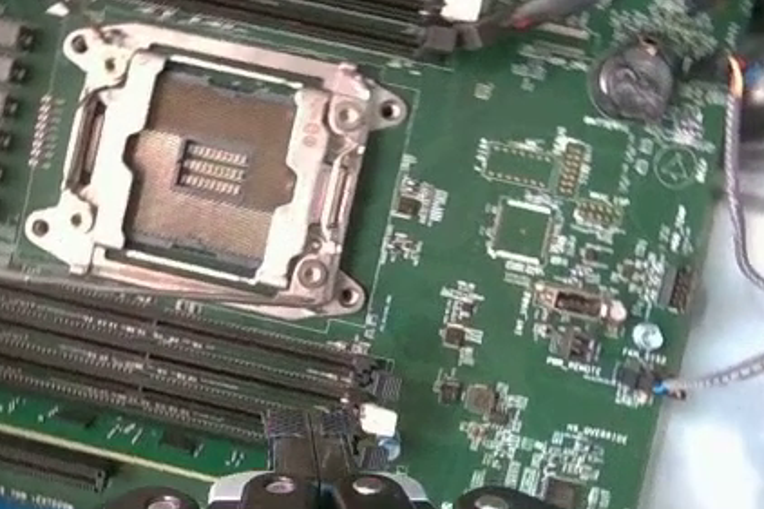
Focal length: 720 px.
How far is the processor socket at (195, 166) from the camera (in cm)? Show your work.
Actual size: about 8.4 cm
Edges: (69, 142), (351, 197)
Size in pixels = sqrt((351 - 69)^2 + (197 - 142)^2) = 287 px
Distance = focal length * actual size / size in pixels = 720 * 8.4 / 287 = 21.1 cm
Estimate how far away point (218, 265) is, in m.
0.21
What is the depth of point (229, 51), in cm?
21.1
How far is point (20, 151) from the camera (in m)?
0.21
